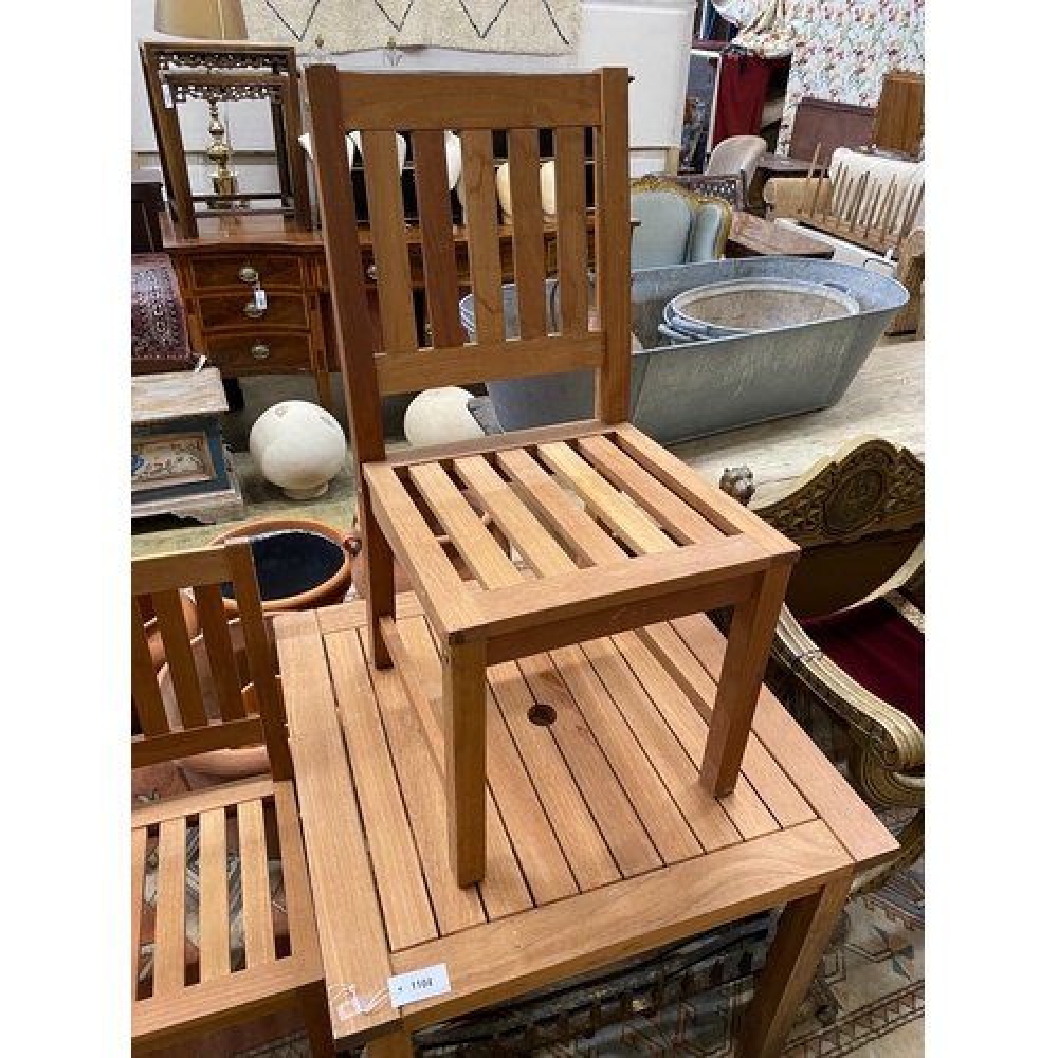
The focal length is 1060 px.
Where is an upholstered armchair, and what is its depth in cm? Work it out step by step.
Location: (860, 623)
Endpoints: (838, 453), (885, 881)
Size in pixels = sqrt((885 - 838)^2 + (881 - 453)^2) = 431 px
True size: about 84.1 cm
Distance = focal length * true size / size in pixels = 1060 * 84.1 / 431 = 206.8 cm
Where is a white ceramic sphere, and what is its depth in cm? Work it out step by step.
Location: (297, 447)
Endpoints: (269, 409), (326, 489)
Size in pixels = sqrt((326 - 269)^2 + (489 - 409)^2) = 98 px
True size: about 29.3 cm
Distance = focal length * true size / size in pixels = 1060 * 29.3 / 98 = 316.9 cm
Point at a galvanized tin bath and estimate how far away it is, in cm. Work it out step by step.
Location: (716, 365)
Endpoints: (496, 403), (906, 297)
Size in pixels = sqrt((906 - 496)^2 + (403 - 297)^2) = 423 px
True size: about 90.0 cm
Distance = focal length * true size / size in pixels = 1060 * 90.0 / 423 = 225.5 cm
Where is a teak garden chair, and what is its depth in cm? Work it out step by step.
Location: (534, 479)
Endpoints: (426, 73), (712, 790)
Size in pixels = sqrt((712 - 426)^2 + (790 - 73)^2) = 772 px
True size: about 109.7 cm
Distance = focal length * true size / size in pixels = 1060 * 109.7 / 772 = 150.6 cm
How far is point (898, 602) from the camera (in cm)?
220.0
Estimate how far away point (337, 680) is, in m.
1.769
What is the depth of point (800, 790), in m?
1.605
